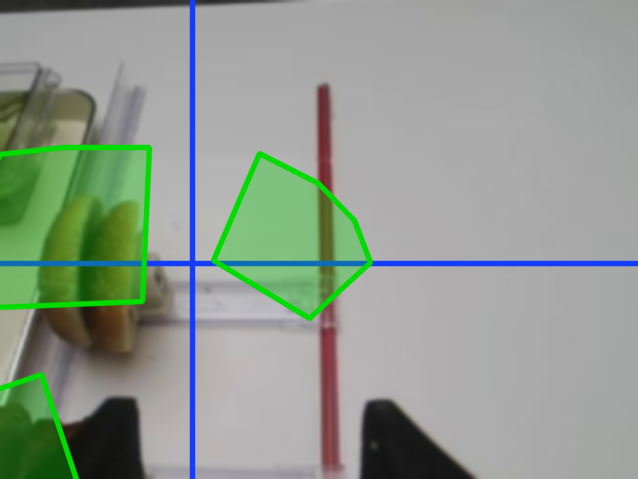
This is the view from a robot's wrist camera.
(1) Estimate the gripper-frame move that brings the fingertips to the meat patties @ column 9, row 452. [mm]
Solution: left: 114, down: 117, forward: 152
